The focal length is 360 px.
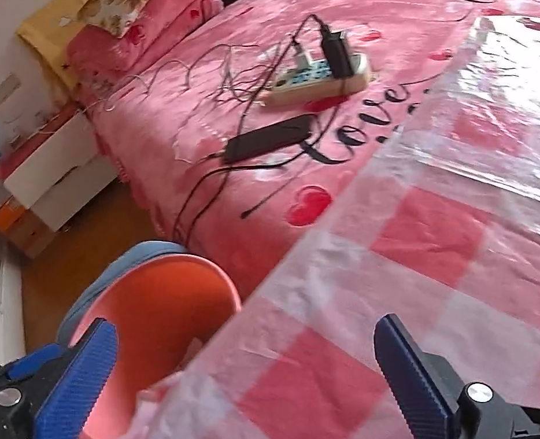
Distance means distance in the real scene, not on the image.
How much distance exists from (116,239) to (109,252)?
6.8 cm

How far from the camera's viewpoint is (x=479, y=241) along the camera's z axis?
0.170 meters

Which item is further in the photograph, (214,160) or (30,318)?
(30,318)

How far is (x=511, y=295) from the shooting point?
0.467 ft

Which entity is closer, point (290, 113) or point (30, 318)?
point (290, 113)

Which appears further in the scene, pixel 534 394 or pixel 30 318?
pixel 30 318

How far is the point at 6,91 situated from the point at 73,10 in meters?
0.571

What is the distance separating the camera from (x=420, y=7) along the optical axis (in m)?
0.672

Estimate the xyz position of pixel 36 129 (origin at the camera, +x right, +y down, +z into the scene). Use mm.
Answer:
(-1267, -500, 1606)

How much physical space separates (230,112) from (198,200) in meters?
0.218

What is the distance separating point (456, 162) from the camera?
0.214 m

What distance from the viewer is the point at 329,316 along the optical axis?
180 mm

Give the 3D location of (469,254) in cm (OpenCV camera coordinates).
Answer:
(10.7, 1.8, 16.8)

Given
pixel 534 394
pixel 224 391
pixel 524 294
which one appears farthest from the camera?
pixel 224 391

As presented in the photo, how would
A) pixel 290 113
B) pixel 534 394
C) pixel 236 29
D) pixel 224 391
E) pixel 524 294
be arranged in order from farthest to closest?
pixel 236 29 → pixel 290 113 → pixel 224 391 → pixel 524 294 → pixel 534 394

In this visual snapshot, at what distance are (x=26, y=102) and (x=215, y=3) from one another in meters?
1.143

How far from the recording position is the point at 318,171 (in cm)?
40.8

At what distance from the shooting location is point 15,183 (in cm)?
132.9

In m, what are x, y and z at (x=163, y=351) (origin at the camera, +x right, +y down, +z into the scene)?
(-0.137, 0.173, 0.430)

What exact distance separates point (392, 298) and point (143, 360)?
0.355 m

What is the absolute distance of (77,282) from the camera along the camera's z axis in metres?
1.338

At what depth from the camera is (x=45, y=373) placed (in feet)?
0.240

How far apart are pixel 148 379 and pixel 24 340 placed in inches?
49.49
